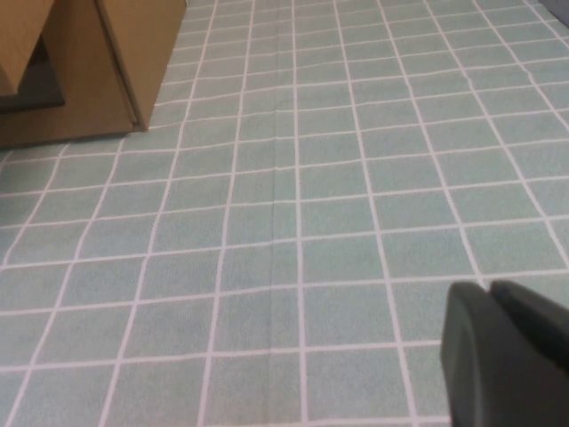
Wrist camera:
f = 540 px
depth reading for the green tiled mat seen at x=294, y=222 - 34.3 centimeters
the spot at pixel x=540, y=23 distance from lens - 52.2 centimeters
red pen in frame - No
